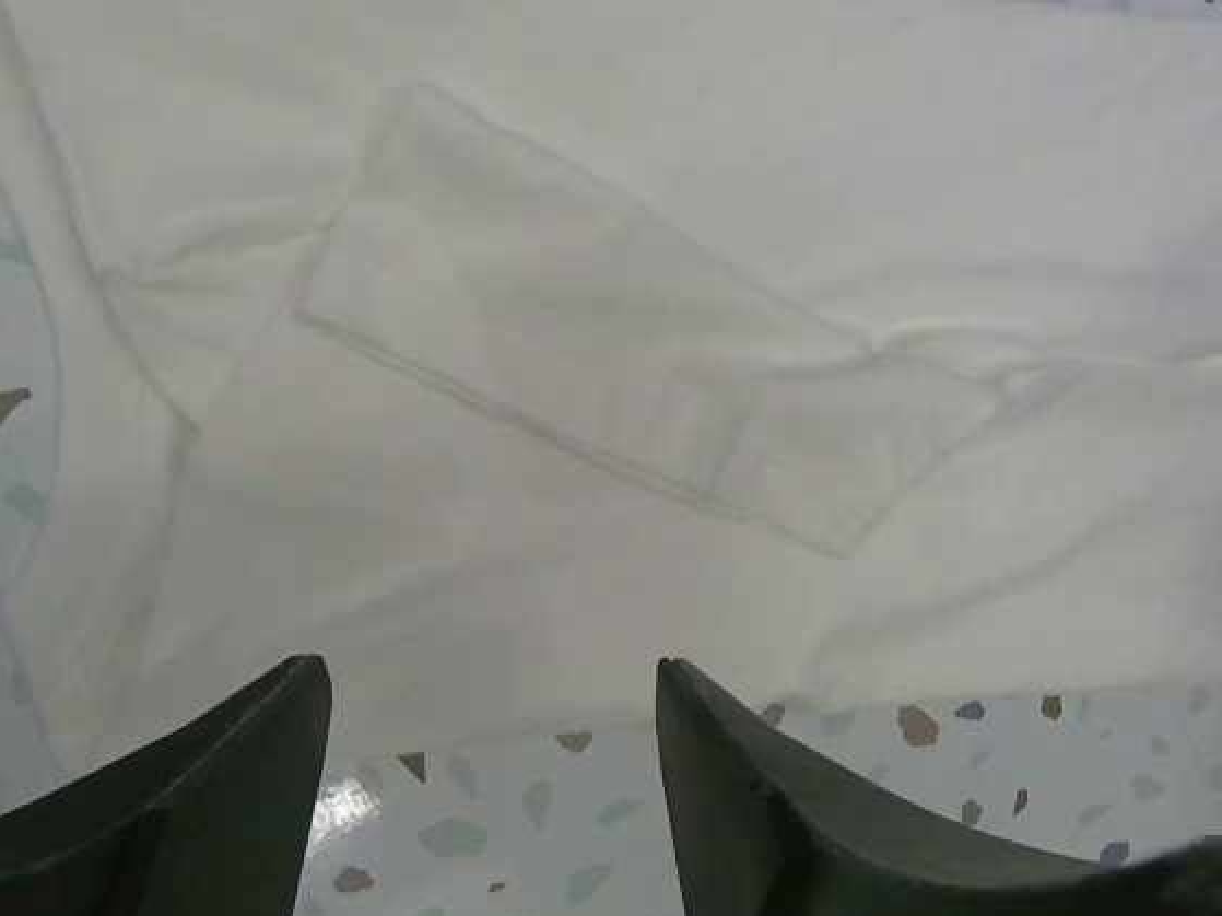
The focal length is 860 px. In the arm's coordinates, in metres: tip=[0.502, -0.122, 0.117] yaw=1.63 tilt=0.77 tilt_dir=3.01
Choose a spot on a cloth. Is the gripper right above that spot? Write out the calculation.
Cloth: at (982, 274)
Where the gripper would land: (442, 584)
Error right in the picture: about 0.174 m
Error up in the picture: about 0.096 m
Picture right, in the arm's axes = (cos(yaw), sin(yaw)) = (cos(1.63), sin(1.63)) = (-0.059, 0.998)
Picture up, in the arm's axes = (-sin(yaw), cos(yaw)) = (-0.998, -0.059)
Move = error right * picture right + error up * picture up = 0.174 * (-0.059, 0.998) + 0.096 * (-0.998, -0.059) = (-0.106, 0.168) m
Goal = tip + move = (0.502, -0.122) + (-0.106, 0.168) = (0.396, 0.046) m
Distance to move = sqrt((-0.106)^2 + 0.168^2) = 0.199 m
Lined up (within 0.02 m)? 0.199 >= 0.02, so no
